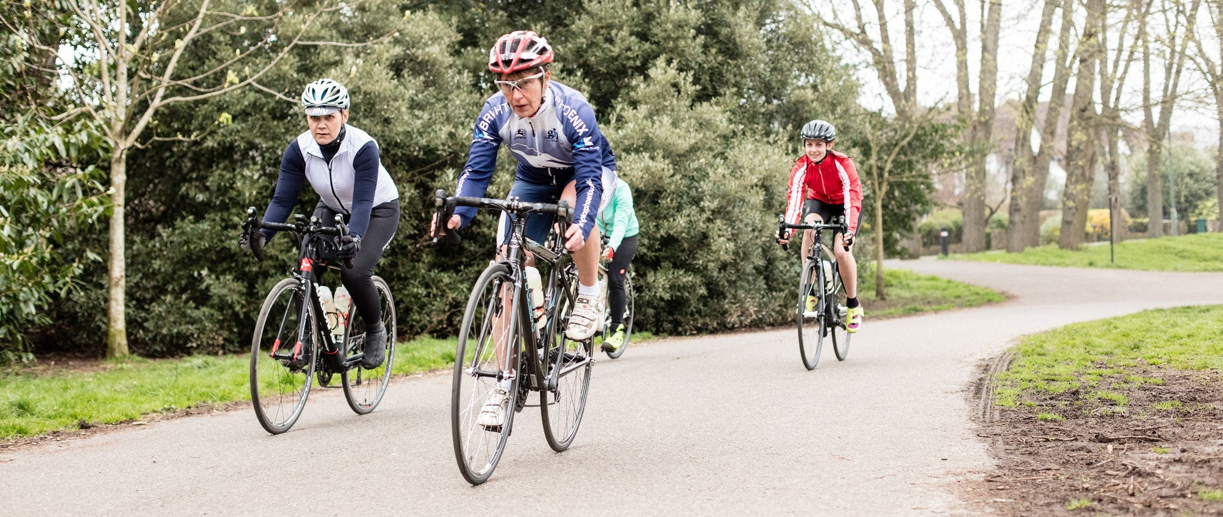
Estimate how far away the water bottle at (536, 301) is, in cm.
509.8
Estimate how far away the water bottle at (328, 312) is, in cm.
652.3
